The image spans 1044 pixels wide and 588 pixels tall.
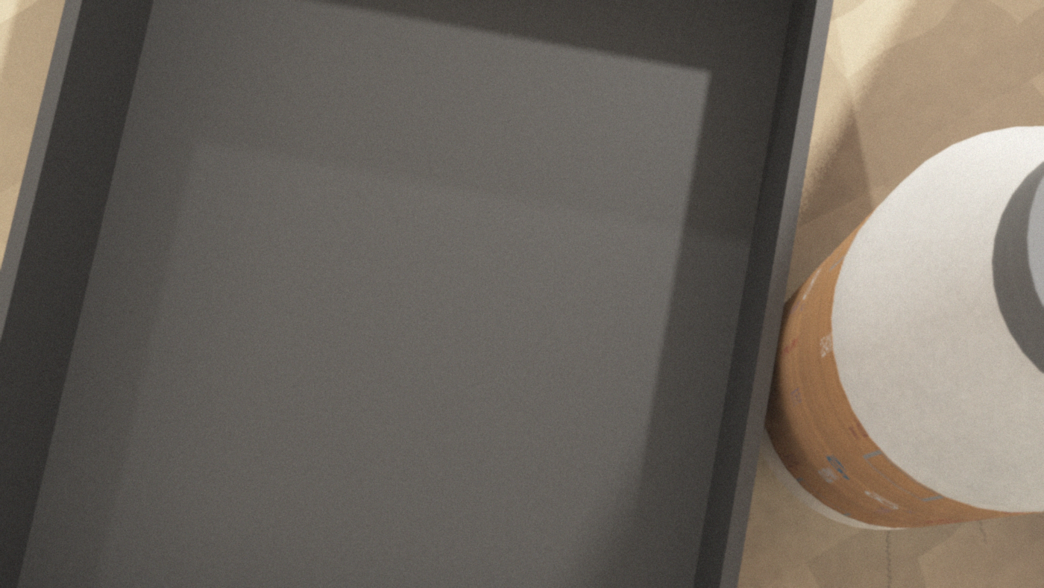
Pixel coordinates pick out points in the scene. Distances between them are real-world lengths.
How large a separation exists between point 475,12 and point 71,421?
0.345ft

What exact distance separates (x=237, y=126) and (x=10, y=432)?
0.071 metres

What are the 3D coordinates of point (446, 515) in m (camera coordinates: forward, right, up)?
(0.304, -0.013, -0.040)

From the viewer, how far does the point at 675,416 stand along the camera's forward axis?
30.7 cm

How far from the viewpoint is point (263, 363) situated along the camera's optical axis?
0.309 m

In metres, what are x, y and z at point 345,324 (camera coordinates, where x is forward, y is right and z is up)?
(0.310, -0.032, -0.006)

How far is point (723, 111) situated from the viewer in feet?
1.038

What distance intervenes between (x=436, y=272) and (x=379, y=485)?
40 millimetres

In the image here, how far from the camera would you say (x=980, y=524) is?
1.008ft

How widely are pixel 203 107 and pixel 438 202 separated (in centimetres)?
4.7

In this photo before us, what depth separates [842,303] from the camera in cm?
22.0

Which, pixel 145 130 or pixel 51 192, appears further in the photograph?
pixel 145 130

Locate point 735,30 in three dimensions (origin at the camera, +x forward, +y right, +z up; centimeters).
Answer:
(31.9, 4.0, 4.9)

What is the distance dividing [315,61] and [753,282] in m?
0.091

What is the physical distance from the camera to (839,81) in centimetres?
32.1

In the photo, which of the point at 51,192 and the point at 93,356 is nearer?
the point at 51,192

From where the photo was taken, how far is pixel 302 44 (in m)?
0.318

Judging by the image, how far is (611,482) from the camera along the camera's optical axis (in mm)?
305

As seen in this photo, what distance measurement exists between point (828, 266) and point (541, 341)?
0.077 m

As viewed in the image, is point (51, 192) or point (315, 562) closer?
point (51, 192)

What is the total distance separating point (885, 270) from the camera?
20.7 centimetres
